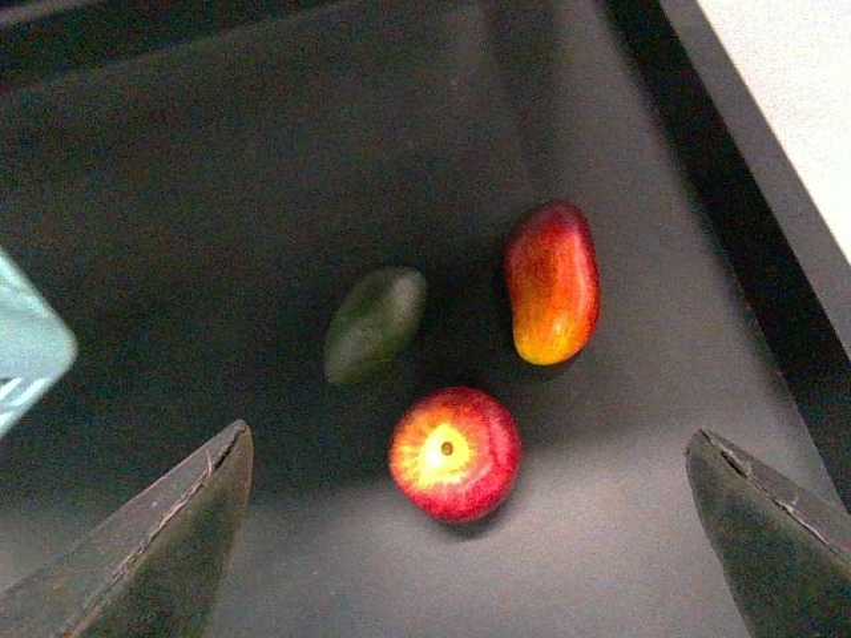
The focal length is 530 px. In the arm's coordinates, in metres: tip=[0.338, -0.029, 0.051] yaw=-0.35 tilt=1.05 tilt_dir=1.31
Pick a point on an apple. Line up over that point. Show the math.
Apple: at (455, 452)
Going straight down, the gripper lands at: (500, 572)
Error right in the picture ≈ -0.021 m
Error up in the picture ≈ 0.056 m
Picture right, in the arm's axes = (cos(yaw), sin(yaw)) = (cos(-0.35), sin(-0.35)) = (0.939, -0.343)
Picture up, in the arm's axes = (-sin(yaw), cos(yaw)) = (0.343, 0.939)
Move = error right × picture right + error up × picture up = -0.021 × (0.939, -0.343) + 0.056 × (0.343, 0.939) = (-0.001, 0.060) m
Goal = tip + move = (0.338, -0.029) + (-0.001, 0.060) = (0.337, 0.031) m
Length of the move = √((-0.001)² + 0.060²) = 0.060 m
Lined up already (within 0.02 m)? 0.060 ≥ 0.02, so no
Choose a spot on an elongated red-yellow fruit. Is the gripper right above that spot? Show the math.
Elongated red-yellow fruit: at (552, 279)
Going straight down, the gripper lands at: (500, 572)
Error right in the picture ≈ 0.046 m
Error up in the picture ≈ 0.171 m
Picture right, in the arm's axes = (cos(yaw), sin(yaw)) = (cos(-0.35), sin(-0.35)) = (0.939, -0.343)
Picture up, in the arm's axes = (-sin(yaw), cos(yaw)) = (0.343, 0.939)
Move = error right × picture right + error up × picture up = 0.046 × (0.939, -0.343) + 0.171 × (0.343, 0.939) = (0.102, 0.145) m
Goal = tip + move = (0.338, -0.029) + (0.102, 0.145) = (0.440, 0.116) m
Length of the move = √(0.102² + 0.145²) = 0.177 m
Lined up (within 0.02 m)? 0.177 ≥ 0.02, so no
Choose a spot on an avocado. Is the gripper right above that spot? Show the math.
Avocado: at (376, 323)
Going straight down, the gripper lands at: (500, 572)
Error right in the picture ≈ -0.073 m
Error up in the picture ≈ 0.150 m
Picture right, in the arm's axes = (cos(yaw), sin(yaw)) = (cos(-0.35), sin(-0.35)) = (0.939, -0.343)
Picture up, in the arm's axes = (-sin(yaw), cos(yaw)) = (0.343, 0.939)
Move = error right × picture right + error up × picture up = -0.073 × (0.939, -0.343) + 0.150 × (0.343, 0.939) = (-0.017, 0.166) m
Goal = tip + move = (0.338, -0.029) + (-0.017, 0.166) = (0.321, 0.137) m
Length of the move = √((-0.017)² + 0.166²) = 0.167 m
Lined up (within 0.02 m)? 0.167 ≥ 0.02, so no
